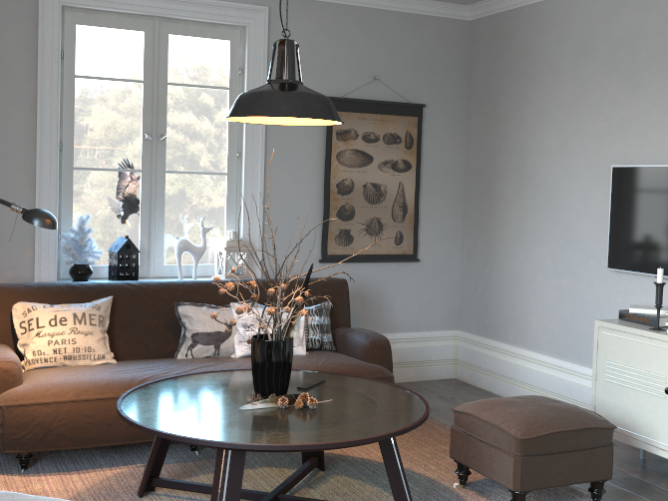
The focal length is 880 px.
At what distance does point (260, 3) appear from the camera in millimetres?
5777

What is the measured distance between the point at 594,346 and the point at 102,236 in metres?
3.00

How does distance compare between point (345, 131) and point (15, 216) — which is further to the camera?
point (345, 131)

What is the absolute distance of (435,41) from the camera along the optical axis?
6359 mm

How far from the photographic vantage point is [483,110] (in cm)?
633

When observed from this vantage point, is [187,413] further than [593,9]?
No

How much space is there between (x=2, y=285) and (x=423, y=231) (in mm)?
2982

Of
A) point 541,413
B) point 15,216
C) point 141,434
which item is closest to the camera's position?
point 541,413

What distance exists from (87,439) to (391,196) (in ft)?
9.49

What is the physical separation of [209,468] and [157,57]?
2623 millimetres

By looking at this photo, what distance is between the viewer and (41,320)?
459 centimetres

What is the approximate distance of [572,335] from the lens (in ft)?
18.0

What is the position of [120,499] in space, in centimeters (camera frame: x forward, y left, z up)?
(387, 93, -108)

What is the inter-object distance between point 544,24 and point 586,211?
1286mm

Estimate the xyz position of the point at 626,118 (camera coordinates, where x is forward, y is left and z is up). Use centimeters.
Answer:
(504, -168, 76)

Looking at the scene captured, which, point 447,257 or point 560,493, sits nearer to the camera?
point 560,493

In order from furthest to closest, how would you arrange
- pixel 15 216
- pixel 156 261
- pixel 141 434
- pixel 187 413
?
pixel 156 261 > pixel 15 216 > pixel 141 434 > pixel 187 413

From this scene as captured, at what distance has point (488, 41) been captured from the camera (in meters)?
6.27

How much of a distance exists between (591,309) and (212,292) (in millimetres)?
2266

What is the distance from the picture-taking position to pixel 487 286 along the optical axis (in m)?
6.30

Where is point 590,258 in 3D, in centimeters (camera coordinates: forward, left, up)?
(533, -155, -5)

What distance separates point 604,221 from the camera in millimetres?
5213

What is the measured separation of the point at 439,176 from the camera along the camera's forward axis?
646cm
